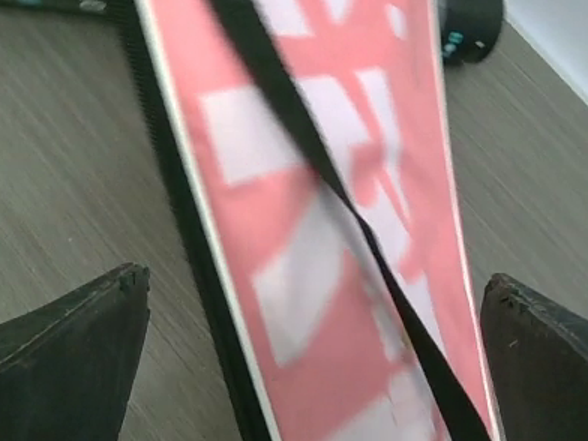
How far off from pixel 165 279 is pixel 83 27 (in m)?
0.191

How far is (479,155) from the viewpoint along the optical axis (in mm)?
463

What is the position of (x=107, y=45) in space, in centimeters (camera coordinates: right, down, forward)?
(-12.8, -12.0, 40.8)

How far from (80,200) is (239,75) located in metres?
0.209

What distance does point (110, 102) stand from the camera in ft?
1.273

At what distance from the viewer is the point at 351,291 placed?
20.3 cm

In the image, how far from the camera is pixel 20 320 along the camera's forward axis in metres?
0.108

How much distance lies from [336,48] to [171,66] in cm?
7.3

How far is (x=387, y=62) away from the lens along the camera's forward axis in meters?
0.237

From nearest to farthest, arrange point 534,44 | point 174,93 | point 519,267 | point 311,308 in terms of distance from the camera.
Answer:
1. point 174,93
2. point 311,308
3. point 519,267
4. point 534,44

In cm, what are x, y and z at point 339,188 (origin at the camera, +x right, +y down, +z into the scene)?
(1.6, -1.1, 19.8)

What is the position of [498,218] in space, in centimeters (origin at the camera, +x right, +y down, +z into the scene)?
(15.6, -0.2, 44.0)

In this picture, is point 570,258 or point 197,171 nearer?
point 197,171

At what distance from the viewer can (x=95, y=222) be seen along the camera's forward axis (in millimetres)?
350

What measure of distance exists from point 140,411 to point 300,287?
16.7 cm

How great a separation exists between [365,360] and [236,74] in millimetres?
107

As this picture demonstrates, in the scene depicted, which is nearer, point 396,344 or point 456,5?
point 396,344

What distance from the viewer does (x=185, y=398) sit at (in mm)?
321

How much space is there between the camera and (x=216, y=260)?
176 mm

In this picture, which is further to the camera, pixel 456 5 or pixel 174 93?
pixel 456 5

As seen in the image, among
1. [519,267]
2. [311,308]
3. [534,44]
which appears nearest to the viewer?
[311,308]

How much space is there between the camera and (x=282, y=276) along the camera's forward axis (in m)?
0.186

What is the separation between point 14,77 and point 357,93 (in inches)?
10.13
